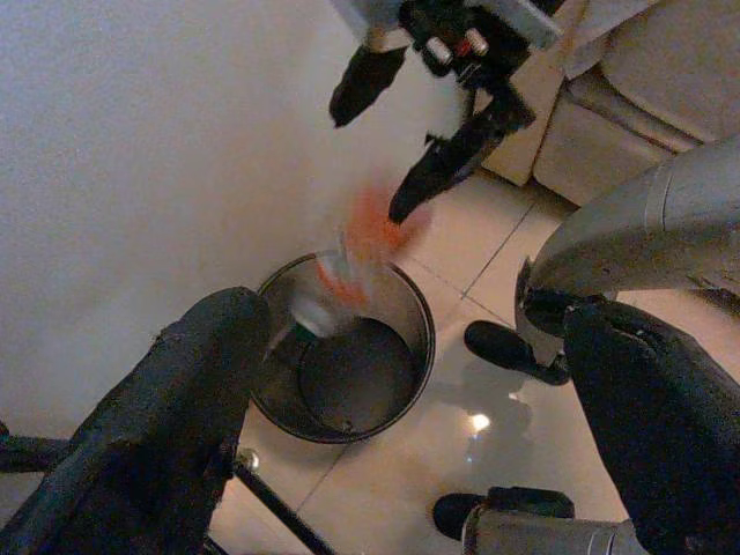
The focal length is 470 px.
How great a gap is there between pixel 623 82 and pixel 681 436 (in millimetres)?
698

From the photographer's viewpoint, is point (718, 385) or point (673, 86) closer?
point (718, 385)

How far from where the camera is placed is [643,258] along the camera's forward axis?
1.050 ft

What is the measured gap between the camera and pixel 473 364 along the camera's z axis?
754 mm

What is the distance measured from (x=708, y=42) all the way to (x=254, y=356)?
0.67 meters

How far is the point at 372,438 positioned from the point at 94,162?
54.5cm

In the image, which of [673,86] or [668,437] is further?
[673,86]

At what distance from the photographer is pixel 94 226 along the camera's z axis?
0.36m

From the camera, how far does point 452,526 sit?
0.65 m

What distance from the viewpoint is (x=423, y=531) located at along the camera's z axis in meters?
0.68

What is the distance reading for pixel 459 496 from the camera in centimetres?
67.1

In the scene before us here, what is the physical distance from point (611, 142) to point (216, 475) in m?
0.81

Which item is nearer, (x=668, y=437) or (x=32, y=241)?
(x=668, y=437)

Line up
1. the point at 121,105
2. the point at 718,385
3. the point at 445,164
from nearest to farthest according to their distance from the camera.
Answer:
the point at 718,385 < the point at 445,164 < the point at 121,105

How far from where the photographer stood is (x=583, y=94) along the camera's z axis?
68.2cm

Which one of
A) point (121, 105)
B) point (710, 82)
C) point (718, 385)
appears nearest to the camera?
point (718, 385)

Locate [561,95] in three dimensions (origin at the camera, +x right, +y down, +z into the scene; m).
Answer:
(0.286, -0.276, 0.712)

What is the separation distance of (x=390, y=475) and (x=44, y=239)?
0.56m

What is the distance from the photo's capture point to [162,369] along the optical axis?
6.8 cm

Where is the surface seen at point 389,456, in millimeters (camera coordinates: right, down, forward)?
(25, 272, 713)

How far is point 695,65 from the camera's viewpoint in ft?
1.86

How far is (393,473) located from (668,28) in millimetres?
685

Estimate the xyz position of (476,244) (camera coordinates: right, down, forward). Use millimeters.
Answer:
(179, -55, 811)
